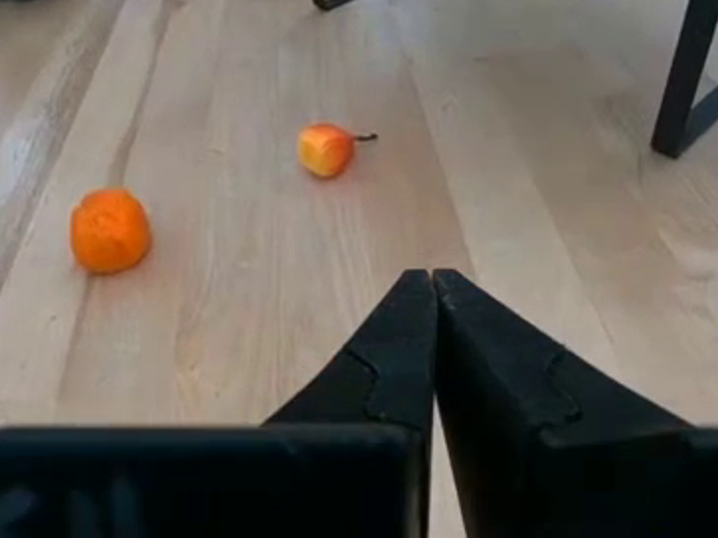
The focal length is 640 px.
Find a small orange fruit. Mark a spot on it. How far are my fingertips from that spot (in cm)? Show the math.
Where the fingertips would meet: pixel (426, 295), depth ≈ 10.9 cm
Small orange fruit: pixel (109, 214), depth ≈ 31.3 cm
Ahead = object depth − fingertip depth = 31.3 − 10.9 = 20.4 cm
Right of the fingertips ≈ -13.5 cm
Down from the fingertips ≈ -0.5 cm
Total distance = √(ahead² + right² + down²) = √(20.4² + (-13.5)² + (-0.5)²) = 24.5 cm
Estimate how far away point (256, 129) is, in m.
0.410
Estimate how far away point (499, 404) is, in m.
0.066
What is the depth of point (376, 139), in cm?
39.0
